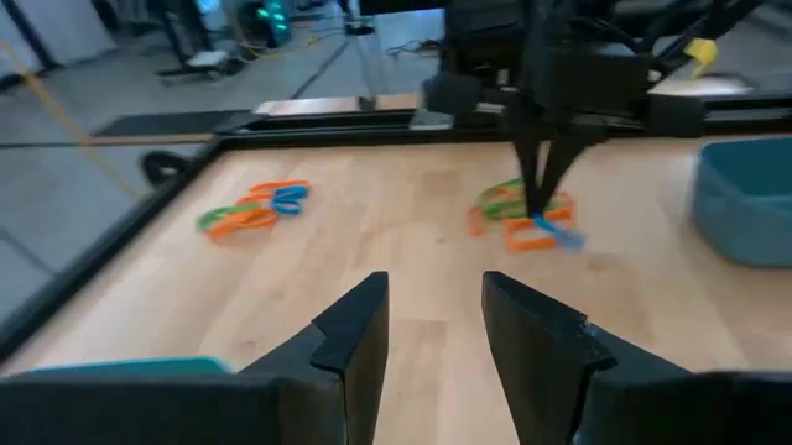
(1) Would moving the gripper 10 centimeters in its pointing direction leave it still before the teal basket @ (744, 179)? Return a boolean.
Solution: True
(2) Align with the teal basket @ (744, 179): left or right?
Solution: right
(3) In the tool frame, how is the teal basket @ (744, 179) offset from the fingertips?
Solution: Right: 28.9 centimeters / down: 2.4 centimeters / forward: 24.3 centimeters
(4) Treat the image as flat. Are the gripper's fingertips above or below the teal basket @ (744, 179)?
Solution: Below
